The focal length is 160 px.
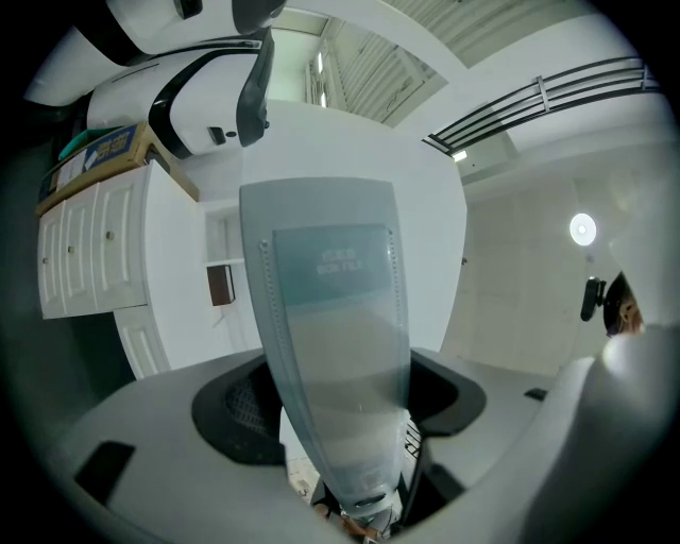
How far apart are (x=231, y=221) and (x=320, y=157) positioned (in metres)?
0.777

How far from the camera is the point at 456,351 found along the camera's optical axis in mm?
3929

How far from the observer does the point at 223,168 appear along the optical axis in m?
0.774

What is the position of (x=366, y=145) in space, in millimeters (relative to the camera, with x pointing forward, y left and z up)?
(1210, -222, 1122)

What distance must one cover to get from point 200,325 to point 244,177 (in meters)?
0.876

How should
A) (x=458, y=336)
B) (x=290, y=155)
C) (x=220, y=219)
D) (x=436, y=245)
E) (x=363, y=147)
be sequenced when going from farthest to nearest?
1. (x=458, y=336)
2. (x=436, y=245)
3. (x=363, y=147)
4. (x=290, y=155)
5. (x=220, y=219)

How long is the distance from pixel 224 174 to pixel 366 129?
4.202ft

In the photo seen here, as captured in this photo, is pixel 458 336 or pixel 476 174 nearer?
pixel 476 174

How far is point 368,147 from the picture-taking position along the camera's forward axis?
1218mm

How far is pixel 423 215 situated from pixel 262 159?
4.967 ft

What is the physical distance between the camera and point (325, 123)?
1051mm

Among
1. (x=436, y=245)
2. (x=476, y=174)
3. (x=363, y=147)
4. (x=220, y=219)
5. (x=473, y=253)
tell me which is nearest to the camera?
(x=220, y=219)

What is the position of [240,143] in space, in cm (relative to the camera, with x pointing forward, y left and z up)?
(64.7, 54.3, 68.5)

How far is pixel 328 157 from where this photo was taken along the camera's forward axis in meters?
1.074

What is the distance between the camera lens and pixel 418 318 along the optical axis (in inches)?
59.73

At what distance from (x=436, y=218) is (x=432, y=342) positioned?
4.788 ft

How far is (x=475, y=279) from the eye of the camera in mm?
3348

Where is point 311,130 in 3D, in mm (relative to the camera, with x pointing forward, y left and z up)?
(1008, 229, 1100)

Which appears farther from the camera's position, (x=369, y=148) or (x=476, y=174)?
(x=476, y=174)

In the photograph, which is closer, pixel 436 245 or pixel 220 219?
pixel 220 219

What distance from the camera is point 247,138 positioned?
0.601m

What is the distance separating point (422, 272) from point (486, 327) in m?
3.609

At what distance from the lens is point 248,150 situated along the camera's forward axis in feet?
2.730
